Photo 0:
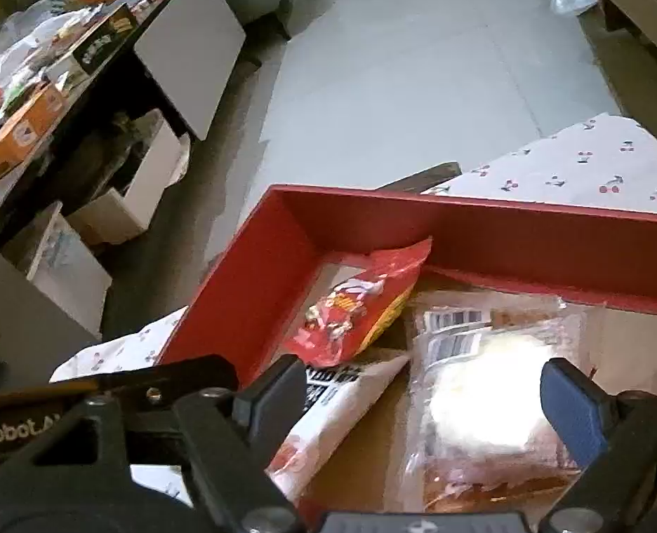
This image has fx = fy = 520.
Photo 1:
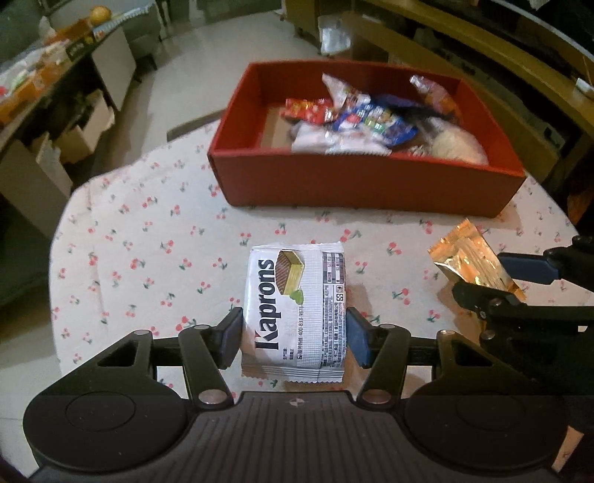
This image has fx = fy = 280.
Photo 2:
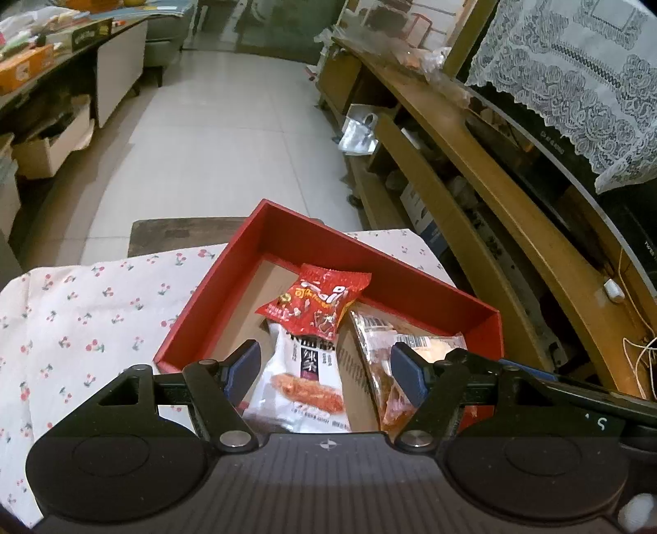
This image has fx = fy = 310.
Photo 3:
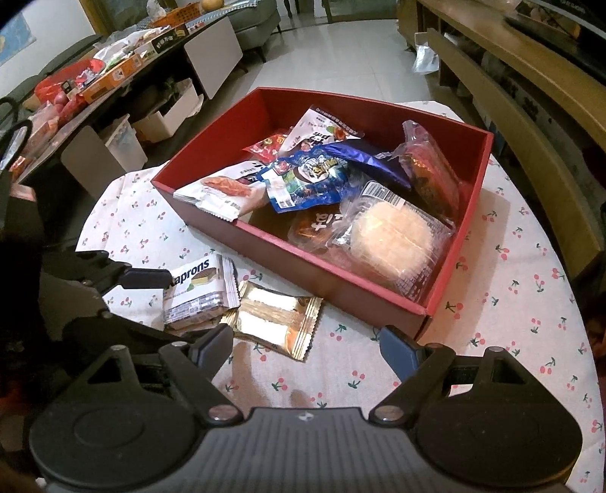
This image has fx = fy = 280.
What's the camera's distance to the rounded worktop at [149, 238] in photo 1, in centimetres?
25.1

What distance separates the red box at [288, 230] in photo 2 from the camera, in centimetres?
30.5

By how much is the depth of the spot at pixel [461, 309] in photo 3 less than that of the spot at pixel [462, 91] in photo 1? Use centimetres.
7.3

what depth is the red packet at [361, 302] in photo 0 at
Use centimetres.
28.5

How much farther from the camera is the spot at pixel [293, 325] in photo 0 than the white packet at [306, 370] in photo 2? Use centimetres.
14.8

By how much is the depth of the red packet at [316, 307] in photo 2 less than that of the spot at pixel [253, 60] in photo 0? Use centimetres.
132.4

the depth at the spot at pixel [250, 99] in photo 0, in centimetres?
142.6

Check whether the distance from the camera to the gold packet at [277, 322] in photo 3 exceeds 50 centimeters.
No

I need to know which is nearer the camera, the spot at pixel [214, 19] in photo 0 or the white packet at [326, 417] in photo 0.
white packet at [326, 417] in photo 0

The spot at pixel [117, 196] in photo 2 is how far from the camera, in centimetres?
66.9

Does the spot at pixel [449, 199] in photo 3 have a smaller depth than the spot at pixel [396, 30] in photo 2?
Yes

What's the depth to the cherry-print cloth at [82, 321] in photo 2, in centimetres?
21.4

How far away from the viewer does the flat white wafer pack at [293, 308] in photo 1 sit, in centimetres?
14.7

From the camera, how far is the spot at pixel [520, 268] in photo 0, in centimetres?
28.5

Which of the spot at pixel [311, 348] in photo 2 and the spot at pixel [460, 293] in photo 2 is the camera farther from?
spot at pixel [460, 293] in photo 2

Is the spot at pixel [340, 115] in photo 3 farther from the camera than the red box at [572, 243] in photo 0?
Yes

